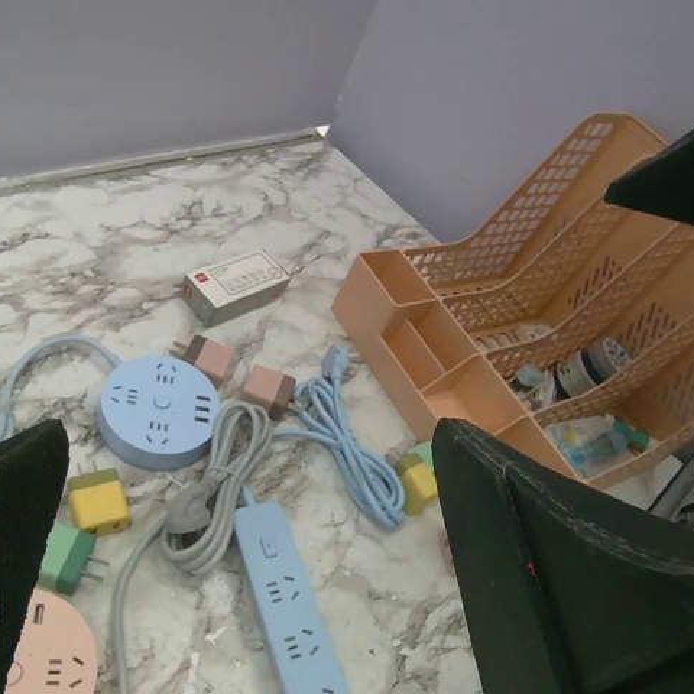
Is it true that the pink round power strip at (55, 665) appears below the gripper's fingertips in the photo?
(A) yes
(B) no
(A)

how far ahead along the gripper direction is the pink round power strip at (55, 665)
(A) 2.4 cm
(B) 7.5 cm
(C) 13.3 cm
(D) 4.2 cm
(A)

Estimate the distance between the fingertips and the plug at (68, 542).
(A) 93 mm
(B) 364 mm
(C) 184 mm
(B)

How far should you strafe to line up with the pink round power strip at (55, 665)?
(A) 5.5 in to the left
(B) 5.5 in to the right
(A)

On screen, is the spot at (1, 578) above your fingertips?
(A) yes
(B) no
(B)

